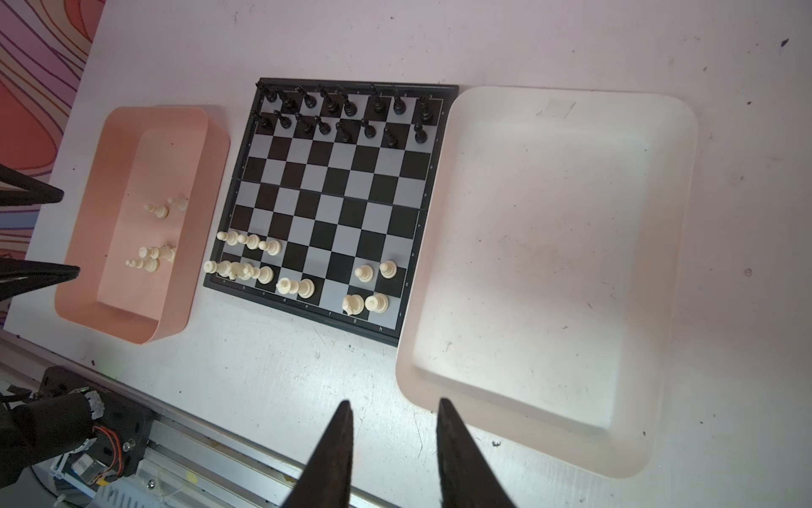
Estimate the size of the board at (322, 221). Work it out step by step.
True size ≈ 24.6 cm
Edges: (299, 316), (357, 82)
Size in the image = √((357 − 299)² + (316 − 82)²) = 241 px
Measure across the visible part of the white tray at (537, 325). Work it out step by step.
True size ≈ 27.3 cm
Edges: (520, 443), (568, 90)
Size in the image = √((568 − 520)² + (443 − 90)²) = 356 px
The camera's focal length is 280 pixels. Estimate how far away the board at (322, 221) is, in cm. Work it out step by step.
Distance = focal length × true size / size in the image = 280 × 24.6 / 241 = 28.6 cm
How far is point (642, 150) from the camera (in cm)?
25.5
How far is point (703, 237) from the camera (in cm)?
23.4
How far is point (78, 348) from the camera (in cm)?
40.2
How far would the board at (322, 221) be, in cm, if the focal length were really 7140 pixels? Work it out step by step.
Distance = focal length × true size / size in the image = 7140 × 24.6 / 241 = 728.8 cm
